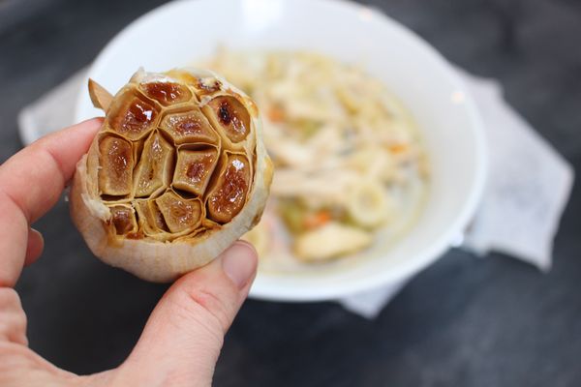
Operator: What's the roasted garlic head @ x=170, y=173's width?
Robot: about 5.9 centimeters
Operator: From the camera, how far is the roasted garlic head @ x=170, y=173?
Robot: about 23.1 centimeters
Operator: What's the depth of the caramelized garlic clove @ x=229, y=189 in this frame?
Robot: about 23.1 centimeters
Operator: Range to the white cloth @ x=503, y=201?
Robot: about 43.7 centimeters
